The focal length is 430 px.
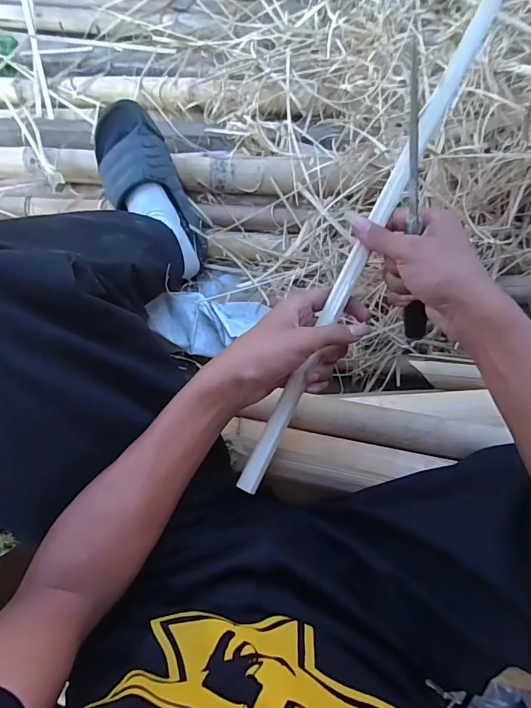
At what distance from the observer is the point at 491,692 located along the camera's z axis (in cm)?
67.8

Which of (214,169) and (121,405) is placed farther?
(214,169)

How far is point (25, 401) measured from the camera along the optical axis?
317 mm

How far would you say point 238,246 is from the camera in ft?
2.323

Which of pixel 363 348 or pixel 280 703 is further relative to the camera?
pixel 363 348

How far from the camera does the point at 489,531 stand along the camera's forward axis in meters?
0.352

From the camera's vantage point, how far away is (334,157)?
2.130 feet

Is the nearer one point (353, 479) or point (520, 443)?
point (520, 443)

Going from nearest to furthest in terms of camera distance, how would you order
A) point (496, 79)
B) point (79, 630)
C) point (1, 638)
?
1. point (1, 638)
2. point (79, 630)
3. point (496, 79)

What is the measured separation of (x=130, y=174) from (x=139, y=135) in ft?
0.187

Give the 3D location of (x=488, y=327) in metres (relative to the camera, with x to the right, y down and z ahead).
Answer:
(0.161, -0.018, 0.323)

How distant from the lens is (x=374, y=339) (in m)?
0.650

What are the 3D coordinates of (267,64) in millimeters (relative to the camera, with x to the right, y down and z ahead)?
(1, -479, 750)

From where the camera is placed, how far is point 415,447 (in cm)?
44.8

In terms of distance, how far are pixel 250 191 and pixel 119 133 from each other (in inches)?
8.19

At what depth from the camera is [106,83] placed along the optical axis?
2.777ft

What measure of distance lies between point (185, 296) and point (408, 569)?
48.8cm

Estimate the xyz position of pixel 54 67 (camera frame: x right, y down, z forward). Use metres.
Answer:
(-0.432, -0.582, 0.895)

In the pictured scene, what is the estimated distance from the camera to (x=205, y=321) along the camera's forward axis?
26.34 inches

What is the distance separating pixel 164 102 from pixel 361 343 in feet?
1.894

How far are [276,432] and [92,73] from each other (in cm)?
88.8

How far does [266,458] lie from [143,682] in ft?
0.608

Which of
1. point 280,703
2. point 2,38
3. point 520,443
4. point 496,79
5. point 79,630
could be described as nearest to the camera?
point 280,703
